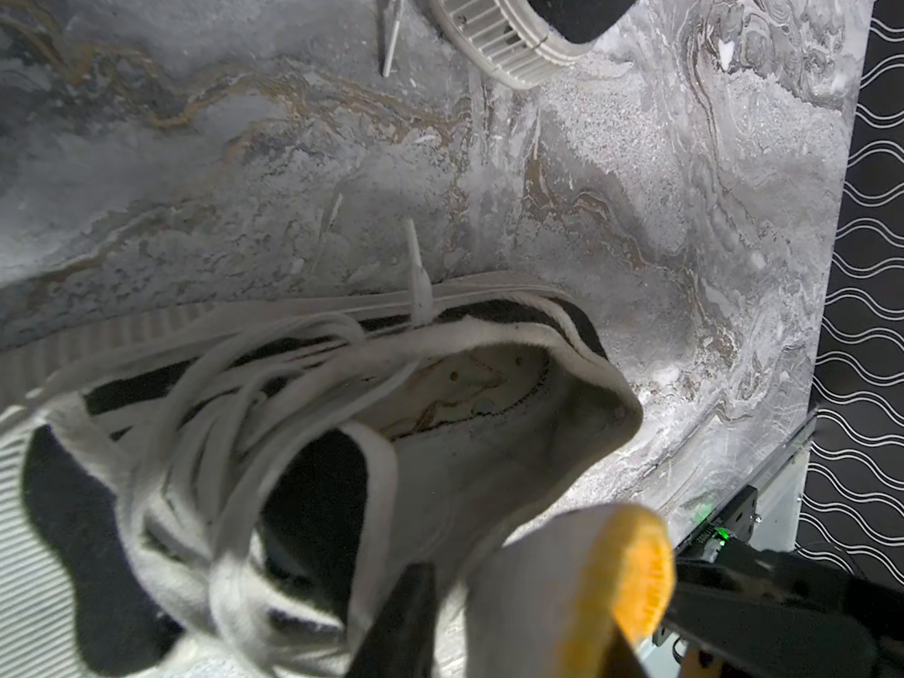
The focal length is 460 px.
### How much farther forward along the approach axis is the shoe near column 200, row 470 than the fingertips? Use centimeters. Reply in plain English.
To be level with the shoe near column 200, row 470, the gripper must still advance 1.2 centimeters.

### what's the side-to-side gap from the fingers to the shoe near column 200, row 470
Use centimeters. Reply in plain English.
Compared with the fingertips, the shoe near column 200, row 470 sits off to the side by 6.3 centimeters to the left.

